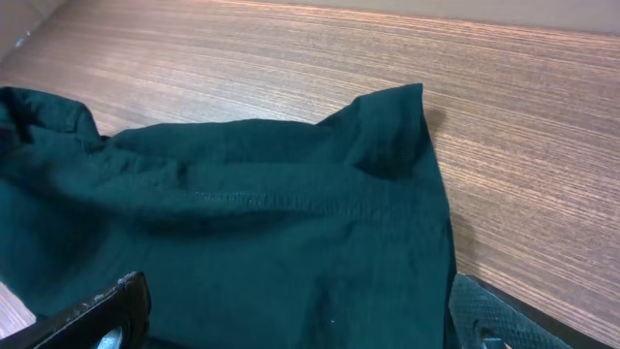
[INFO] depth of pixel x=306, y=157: 11 in
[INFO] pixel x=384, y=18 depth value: 14 in
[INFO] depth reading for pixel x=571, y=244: 8 in
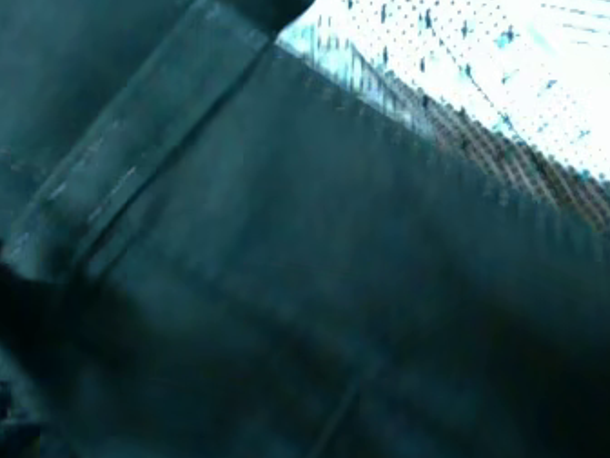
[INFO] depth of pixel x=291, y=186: 4 in
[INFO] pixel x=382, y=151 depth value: 4 in
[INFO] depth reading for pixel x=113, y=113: 4 in
